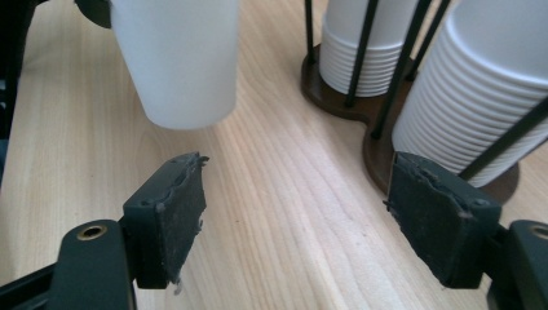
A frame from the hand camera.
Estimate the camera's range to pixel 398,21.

19.0 cm.

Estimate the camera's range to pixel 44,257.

20.2 cm.

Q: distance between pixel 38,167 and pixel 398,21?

31.6 cm.

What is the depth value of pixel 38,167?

24.7 cm.

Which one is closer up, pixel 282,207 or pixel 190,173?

Pixel 190,173.

